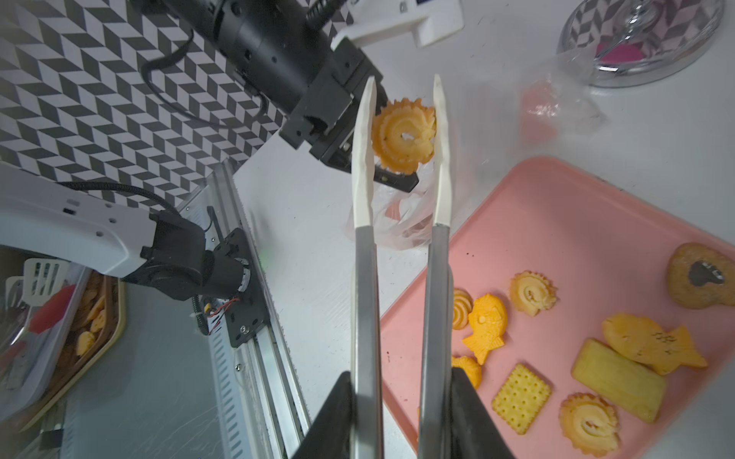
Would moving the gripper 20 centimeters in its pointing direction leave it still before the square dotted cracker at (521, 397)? Nope
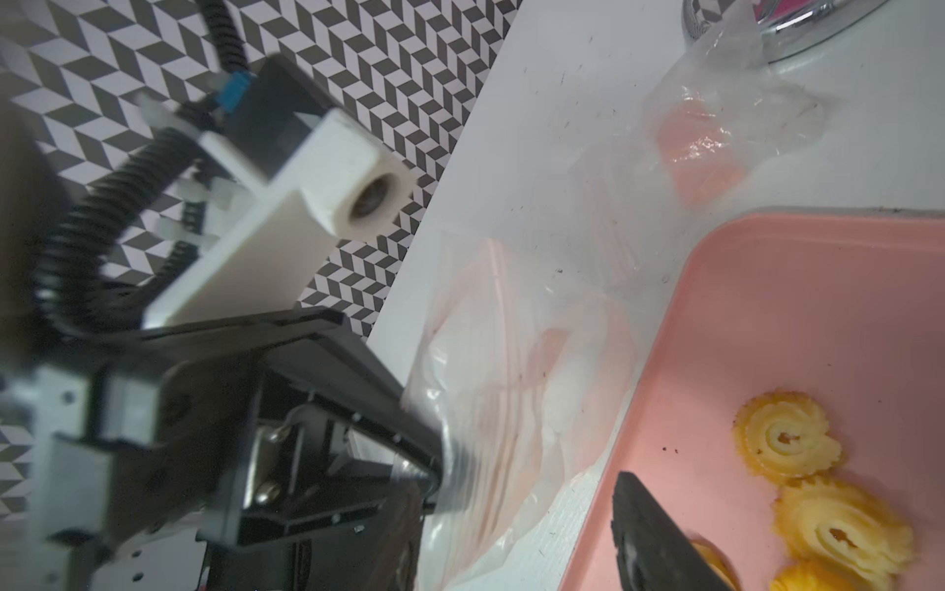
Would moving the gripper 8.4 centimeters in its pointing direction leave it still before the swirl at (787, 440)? Nope
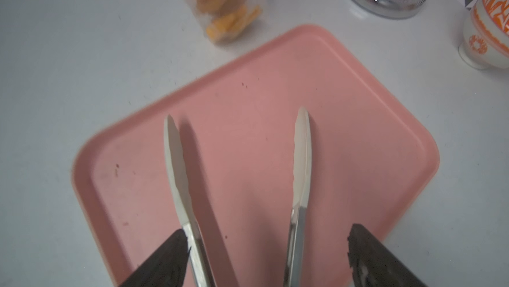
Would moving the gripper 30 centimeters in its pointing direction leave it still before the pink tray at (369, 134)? Nope
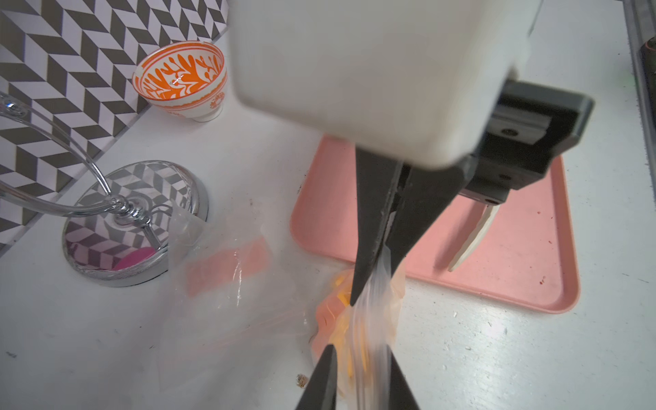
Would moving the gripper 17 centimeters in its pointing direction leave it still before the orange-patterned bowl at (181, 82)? Yep
